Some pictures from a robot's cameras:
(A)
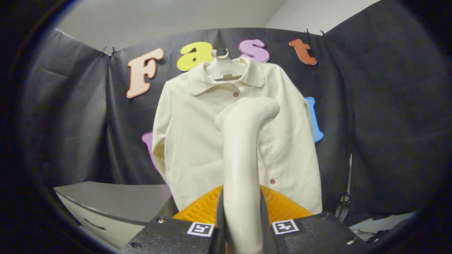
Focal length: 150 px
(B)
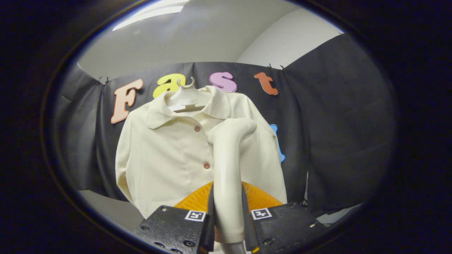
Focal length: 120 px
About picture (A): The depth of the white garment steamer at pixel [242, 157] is 12.5 cm.
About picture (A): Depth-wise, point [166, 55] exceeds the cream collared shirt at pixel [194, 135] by 40.4 cm.
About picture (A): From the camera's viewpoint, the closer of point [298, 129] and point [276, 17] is point [298, 129].
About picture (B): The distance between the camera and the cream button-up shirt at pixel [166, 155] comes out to 23.0 cm.
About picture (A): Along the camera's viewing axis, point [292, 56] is 81.9 cm out.
